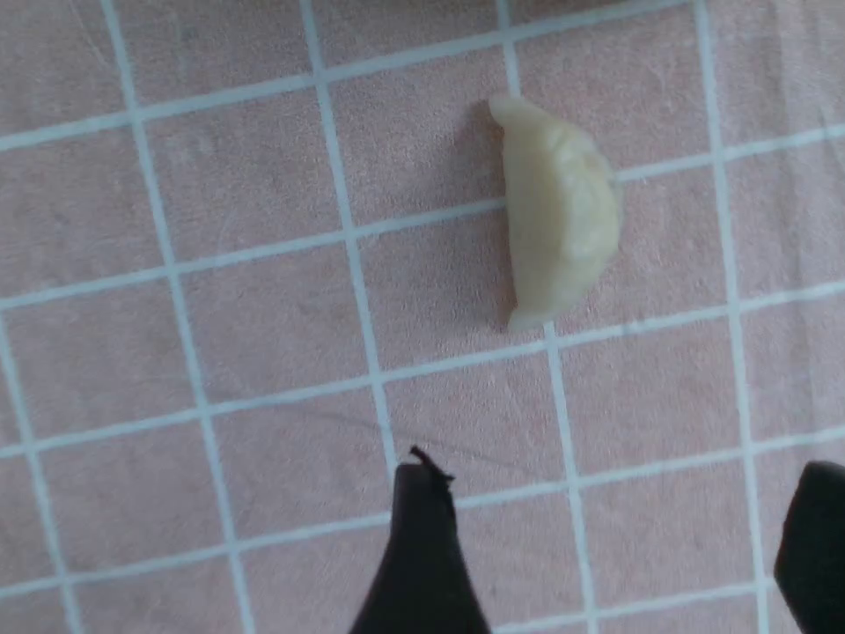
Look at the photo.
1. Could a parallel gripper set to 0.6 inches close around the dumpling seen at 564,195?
no
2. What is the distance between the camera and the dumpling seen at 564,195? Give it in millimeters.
roughly 196 millimeters
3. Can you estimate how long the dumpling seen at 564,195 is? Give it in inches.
roughly 1.9 inches
